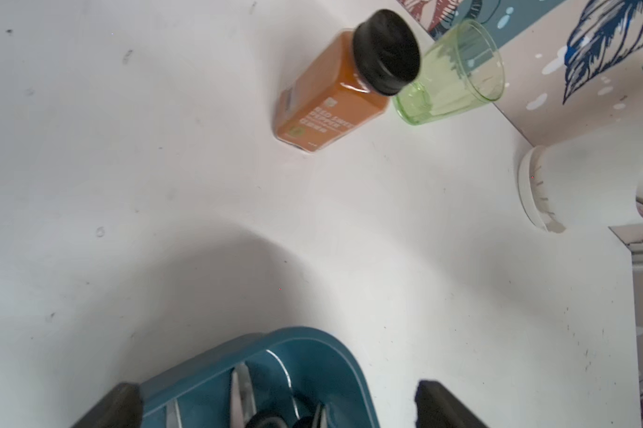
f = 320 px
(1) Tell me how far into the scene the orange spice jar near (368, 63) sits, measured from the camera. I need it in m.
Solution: The depth is 0.178 m.
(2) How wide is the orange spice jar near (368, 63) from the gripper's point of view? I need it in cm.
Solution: 5.4 cm, roughly.
